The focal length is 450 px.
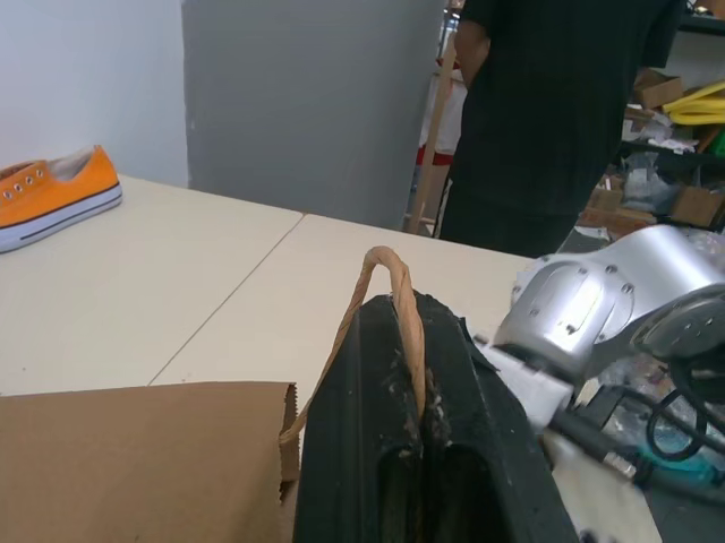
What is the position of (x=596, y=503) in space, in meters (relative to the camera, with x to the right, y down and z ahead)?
(0.158, 0.156, 0.299)

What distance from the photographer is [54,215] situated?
52.9 cm

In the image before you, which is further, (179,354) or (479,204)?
(479,204)

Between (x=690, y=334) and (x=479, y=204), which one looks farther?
(x=479, y=204)

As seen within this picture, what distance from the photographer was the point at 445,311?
0.08 meters

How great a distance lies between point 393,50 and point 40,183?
2.189ft

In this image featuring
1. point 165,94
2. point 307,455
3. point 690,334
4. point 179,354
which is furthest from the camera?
point 165,94

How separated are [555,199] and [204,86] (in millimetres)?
736

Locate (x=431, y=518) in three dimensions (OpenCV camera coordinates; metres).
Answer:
(0.009, 0.033, 0.060)

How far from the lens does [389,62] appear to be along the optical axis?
0.90 metres

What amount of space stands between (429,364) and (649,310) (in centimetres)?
22.2

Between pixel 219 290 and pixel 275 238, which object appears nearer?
pixel 219 290

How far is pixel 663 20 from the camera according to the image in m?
0.86

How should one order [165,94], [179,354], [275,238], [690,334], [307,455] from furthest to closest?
1. [165,94]
2. [275,238]
3. [179,354]
4. [690,334]
5. [307,455]

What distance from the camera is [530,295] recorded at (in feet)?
0.82

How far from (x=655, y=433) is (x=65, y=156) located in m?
0.71

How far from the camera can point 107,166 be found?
1.997ft

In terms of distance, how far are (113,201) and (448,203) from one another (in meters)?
0.64

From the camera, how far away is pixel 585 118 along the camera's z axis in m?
0.86

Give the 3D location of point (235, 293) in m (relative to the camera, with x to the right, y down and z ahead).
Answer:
(-0.136, 0.022, 0.478)

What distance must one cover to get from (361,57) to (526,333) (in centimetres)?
77.7

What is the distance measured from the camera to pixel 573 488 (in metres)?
0.31

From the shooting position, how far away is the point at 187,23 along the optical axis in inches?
32.67
